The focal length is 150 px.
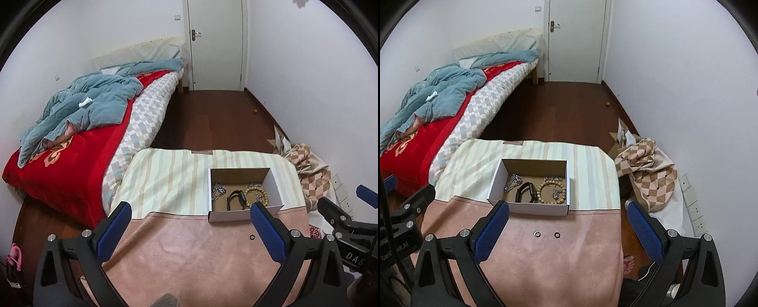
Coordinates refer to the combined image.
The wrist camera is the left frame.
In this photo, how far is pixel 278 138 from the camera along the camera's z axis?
34.55 inches

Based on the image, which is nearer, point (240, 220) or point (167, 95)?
point (240, 220)

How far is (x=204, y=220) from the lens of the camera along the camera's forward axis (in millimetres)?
345

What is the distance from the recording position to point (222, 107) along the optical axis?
1.740 meters

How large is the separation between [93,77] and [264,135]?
1.638 m

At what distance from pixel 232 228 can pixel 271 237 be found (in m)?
0.285

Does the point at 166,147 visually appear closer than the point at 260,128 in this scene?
Yes

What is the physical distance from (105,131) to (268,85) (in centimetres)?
172.4

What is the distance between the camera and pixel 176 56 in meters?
1.685

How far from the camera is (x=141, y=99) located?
0.815 metres

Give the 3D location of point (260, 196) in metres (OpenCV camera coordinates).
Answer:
(0.203, 0.104, 0.377)

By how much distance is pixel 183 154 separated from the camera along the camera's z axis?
1.675 feet

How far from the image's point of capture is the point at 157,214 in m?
0.337

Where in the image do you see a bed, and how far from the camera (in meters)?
[78, 151], 0.474 meters

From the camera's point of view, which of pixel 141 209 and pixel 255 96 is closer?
pixel 141 209

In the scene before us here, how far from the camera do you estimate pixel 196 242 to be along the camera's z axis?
306 millimetres

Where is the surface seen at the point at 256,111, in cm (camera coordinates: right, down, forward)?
(84.3, -61.5, 162.1)

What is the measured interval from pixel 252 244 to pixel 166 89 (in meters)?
1.155
